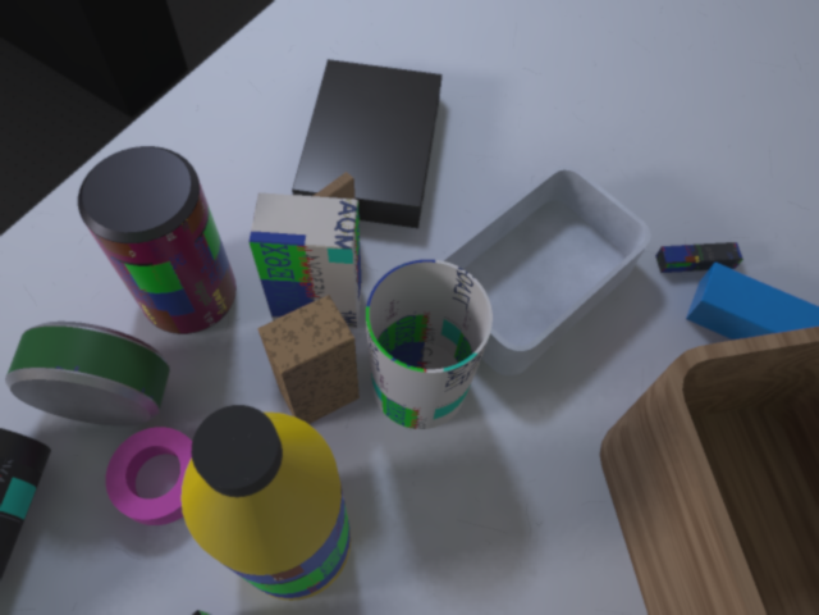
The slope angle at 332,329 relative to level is 0 degrees.
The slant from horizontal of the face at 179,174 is 0 degrees.
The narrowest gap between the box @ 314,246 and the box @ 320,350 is 2.5 cm.
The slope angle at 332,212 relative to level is 0 degrees.
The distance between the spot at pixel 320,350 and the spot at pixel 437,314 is 9.7 cm.
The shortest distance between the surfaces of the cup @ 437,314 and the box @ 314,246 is 2.4 cm.
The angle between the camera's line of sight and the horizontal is 62 degrees.
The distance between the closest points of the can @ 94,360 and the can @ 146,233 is 3.2 cm.
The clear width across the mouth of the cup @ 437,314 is 6.5 cm.
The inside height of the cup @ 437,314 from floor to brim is 10.1 cm.
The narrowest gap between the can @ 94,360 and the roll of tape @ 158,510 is 0.4 cm.
